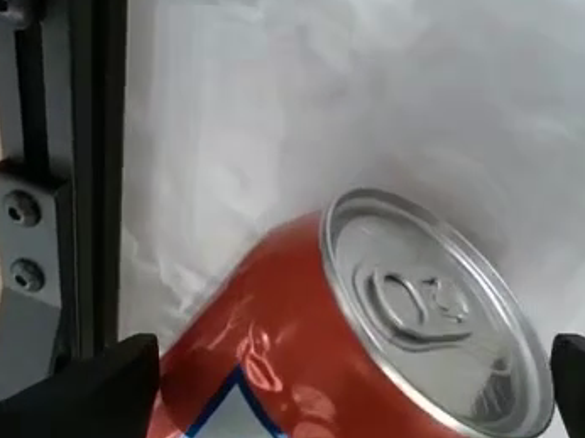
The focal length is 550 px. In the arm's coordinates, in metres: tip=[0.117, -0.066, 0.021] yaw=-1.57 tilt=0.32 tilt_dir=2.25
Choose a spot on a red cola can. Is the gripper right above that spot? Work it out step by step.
Red cola can: at (355, 399)
Going straight down, the gripper lands at: (349, 356)
Error right in the picture ≈ 0.005 m
Error up in the picture ≈ 0.013 m (measured in the arm's xy plane; from this camera angle, the point appears below the landing spot)
Picture right, in the arm's axes = (cos(yaw), sin(yaw)) = (cos(-1.57), sin(-1.57)) = (0.001, -1.000)
Picture up, in the arm's axes = (-sin(yaw), cos(yaw)) = (1.000, 0.001)
Move = error right × picture right + error up × picture up = 0.005 × (0.001, -1.000) + 0.013 × (1.000, 0.001) = (0.013, -0.005) m
New position = tip + move = (0.117, -0.066) + (0.013, -0.005) = (0.130, -0.071) m
Length of the move = √(0.013² + (-0.005)²) = 0.014 m
Lined up (within 0.02 m)? 0.014 < 0.02, so yes
